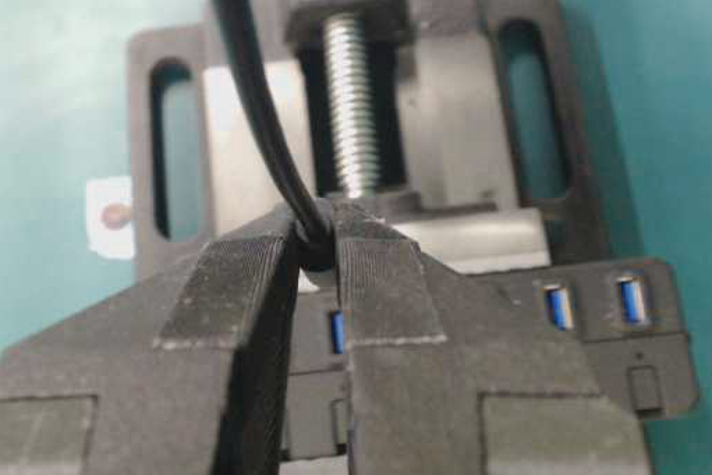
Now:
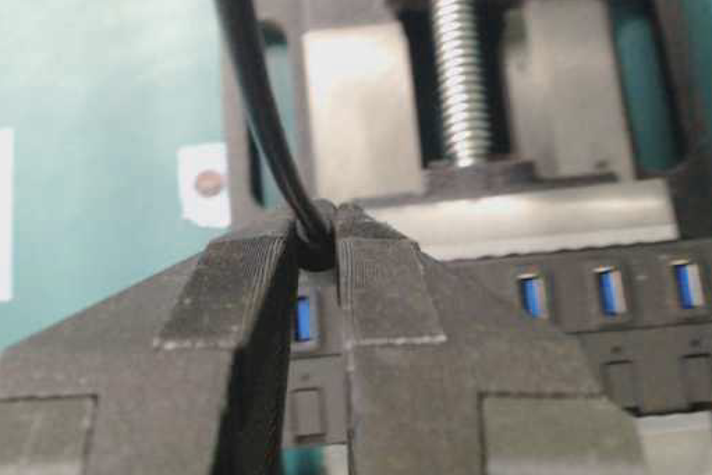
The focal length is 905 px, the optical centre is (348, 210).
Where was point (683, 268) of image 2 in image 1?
[554, 292]
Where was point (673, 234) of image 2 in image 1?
[546, 261]
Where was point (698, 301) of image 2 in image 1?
[568, 324]
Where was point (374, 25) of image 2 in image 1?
[271, 63]
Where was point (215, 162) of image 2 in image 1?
[122, 195]
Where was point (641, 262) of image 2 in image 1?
[516, 287]
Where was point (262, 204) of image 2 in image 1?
[167, 235]
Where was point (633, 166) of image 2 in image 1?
[516, 196]
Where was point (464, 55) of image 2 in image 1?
[355, 91]
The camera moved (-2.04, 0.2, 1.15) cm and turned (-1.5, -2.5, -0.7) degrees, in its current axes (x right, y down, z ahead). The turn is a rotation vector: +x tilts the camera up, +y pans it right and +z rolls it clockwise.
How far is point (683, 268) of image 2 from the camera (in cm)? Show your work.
Same point in image 1: (554, 292)
Lens distortion: small
Corrected for the turn = (554, 292) rotated by (1.5, 2.5, 0.7) degrees = (595, 272)
Shift in x = 595 - 683 = -88 px
Pixels from centre = 595 - 348 = 247 px
Depth = (focal length * move right - pixels from centre * move ahead) / shift = (905 * (-2.04) - 247 * 1.15) / (-88) = (-1846.2 - 284.05) / (-88) = -2130.25 / (-88) = 24.2 cm
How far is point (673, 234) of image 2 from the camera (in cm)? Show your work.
Same point in image 1: (546, 261)
Lens distortion: small
Corrected for the turn = (546, 261) rotated by (1.5, 2.5, 0.7) degrees = (587, 240)
Shift in x = 587 - 673 = -86 px
Pixels from centre = 587 - 348 = 239 px
Depth = (focal length * move right - pixels from centre * move ahead) / shift = (905 * (-2.04) - 239 * 1.15) / (-86) = (-1846.2 - 274.85) / (-86) = -2121.05 / (-86) = 24.7 cm
